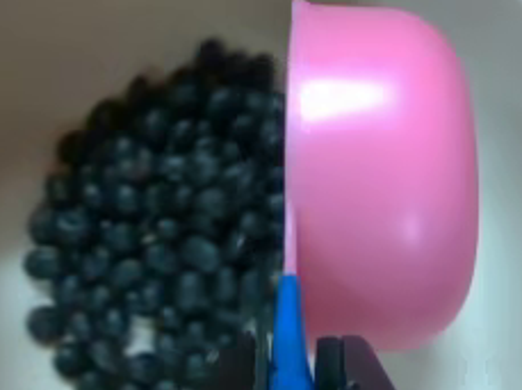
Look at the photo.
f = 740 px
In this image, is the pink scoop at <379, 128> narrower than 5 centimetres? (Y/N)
Y

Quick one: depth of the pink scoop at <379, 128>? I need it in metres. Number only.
0.127

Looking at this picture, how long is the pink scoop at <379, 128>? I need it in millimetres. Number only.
64

